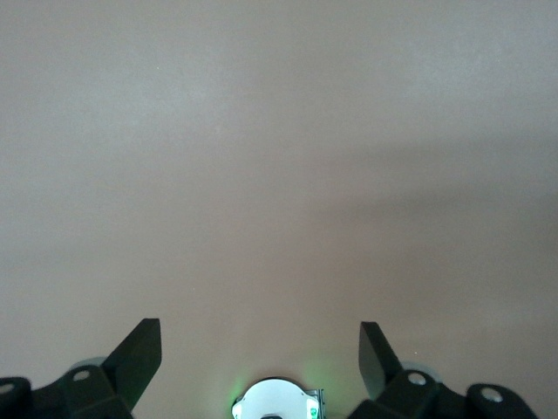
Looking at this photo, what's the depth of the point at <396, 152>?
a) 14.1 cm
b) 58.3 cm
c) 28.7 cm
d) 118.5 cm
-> b
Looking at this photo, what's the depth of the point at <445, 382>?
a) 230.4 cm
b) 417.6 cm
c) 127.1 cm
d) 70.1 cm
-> d
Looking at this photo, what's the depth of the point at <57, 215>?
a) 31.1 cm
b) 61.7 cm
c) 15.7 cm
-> b
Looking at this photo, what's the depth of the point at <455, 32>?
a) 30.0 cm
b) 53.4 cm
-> b
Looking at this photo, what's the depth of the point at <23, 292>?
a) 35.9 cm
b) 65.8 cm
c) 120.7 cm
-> b
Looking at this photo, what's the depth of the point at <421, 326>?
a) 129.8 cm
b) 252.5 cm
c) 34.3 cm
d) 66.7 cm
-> d
